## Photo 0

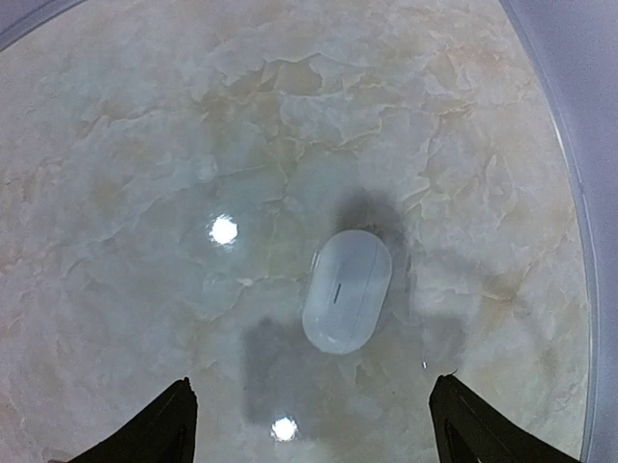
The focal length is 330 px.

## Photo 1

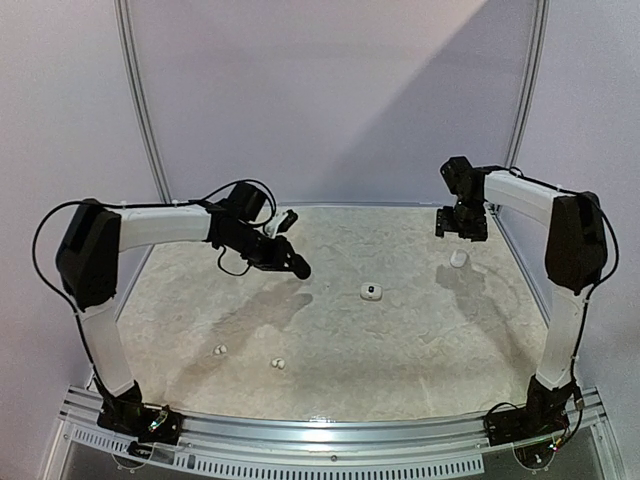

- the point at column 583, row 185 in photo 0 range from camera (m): 0.20
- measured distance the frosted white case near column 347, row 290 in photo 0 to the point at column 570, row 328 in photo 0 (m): 0.20
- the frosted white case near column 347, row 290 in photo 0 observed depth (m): 0.16
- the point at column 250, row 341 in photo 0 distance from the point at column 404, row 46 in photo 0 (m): 0.21
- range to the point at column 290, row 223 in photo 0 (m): 0.18
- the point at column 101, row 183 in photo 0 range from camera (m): 0.18
